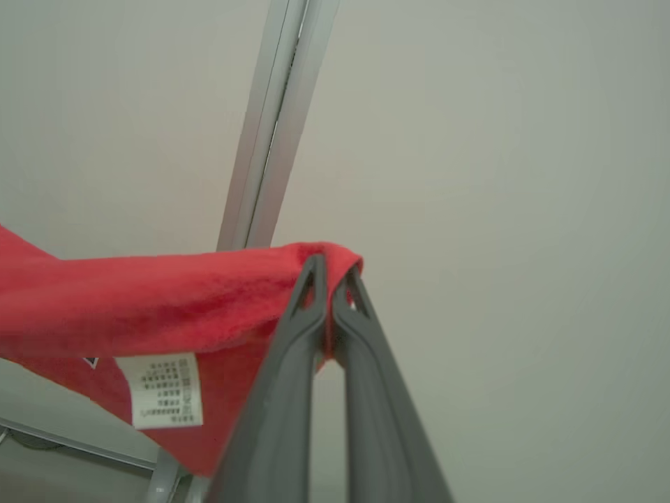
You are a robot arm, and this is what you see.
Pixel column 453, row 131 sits 42.6 centimetres from the camera.
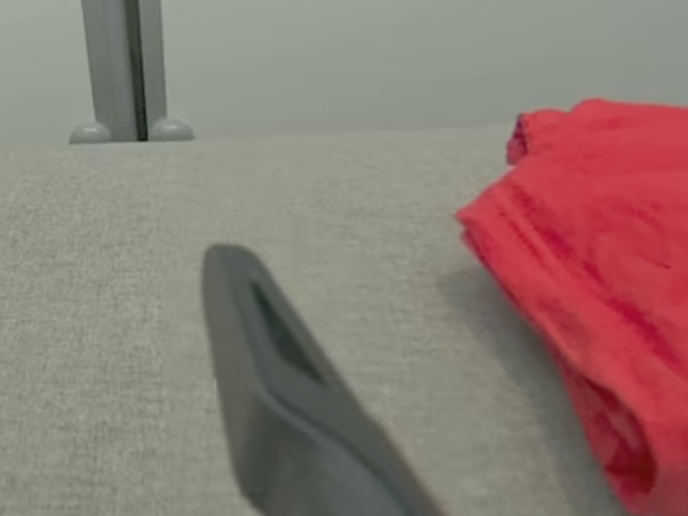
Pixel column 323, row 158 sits 40.7 centimetres from the camera.
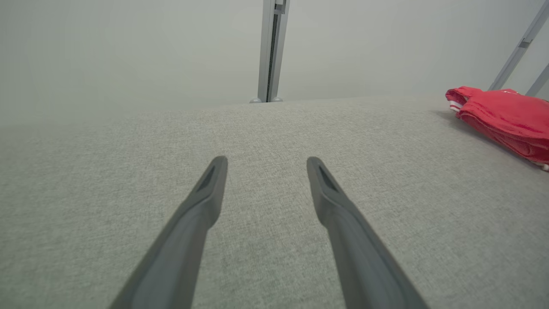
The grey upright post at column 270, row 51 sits 59.1 centimetres from the camera.
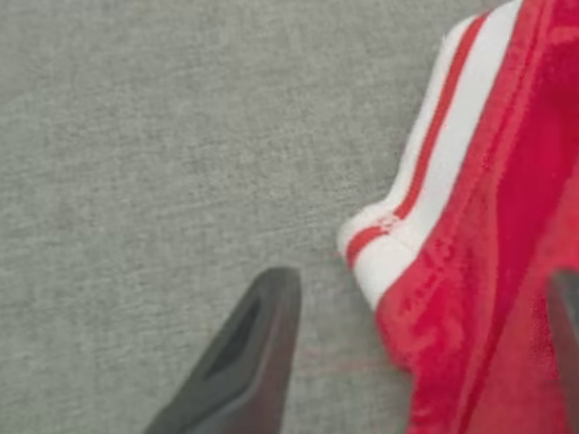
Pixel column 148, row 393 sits 12.9 centimetres from the camera.
